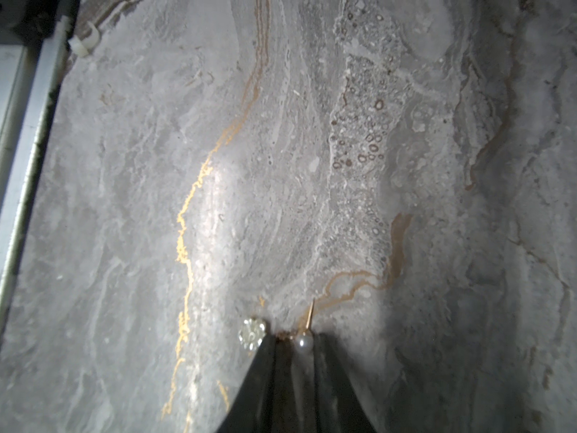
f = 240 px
Prompt: Is the separation between the spot at 349,87 and the camera under 6 cm?
Response: no

Prompt: From the camera's point of view, is the spot at 547,376 or the spot at 550,44 farther away?
Response: the spot at 550,44

Prompt: Could you work out the distance between the spot at 485,117 and the spot at 349,87?
Response: 6.5 cm

